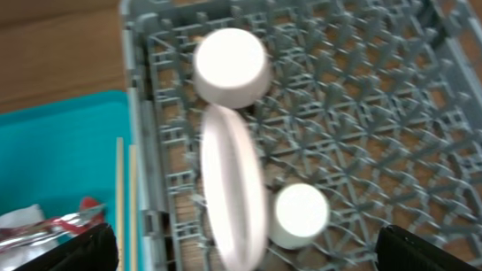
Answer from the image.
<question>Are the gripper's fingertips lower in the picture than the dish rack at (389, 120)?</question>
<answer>Yes</answer>
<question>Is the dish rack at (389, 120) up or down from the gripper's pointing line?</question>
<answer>Down</answer>
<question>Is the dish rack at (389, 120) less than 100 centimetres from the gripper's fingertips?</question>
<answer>Yes</answer>
